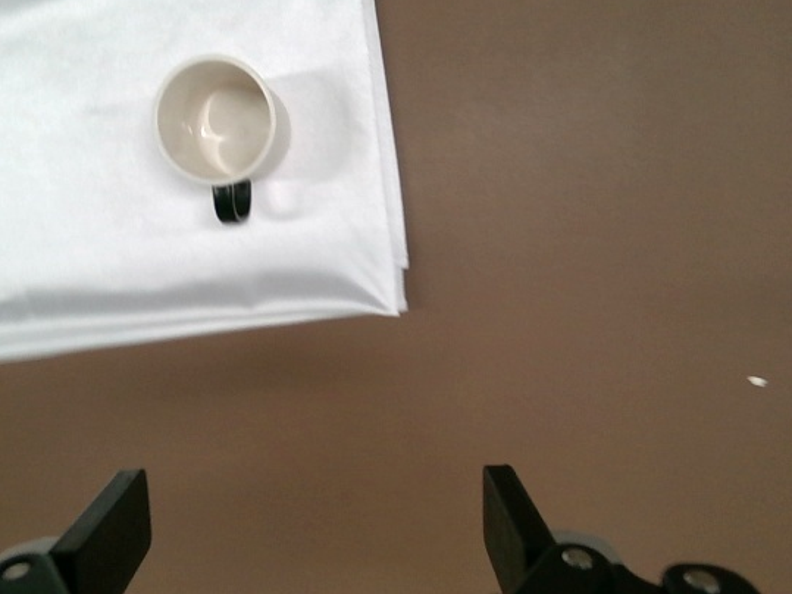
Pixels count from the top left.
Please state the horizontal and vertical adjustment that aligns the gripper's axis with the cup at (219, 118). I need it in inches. 4.2 in to the left and 6.0 in up.
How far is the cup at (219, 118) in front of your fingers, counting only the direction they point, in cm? 36.5 cm.
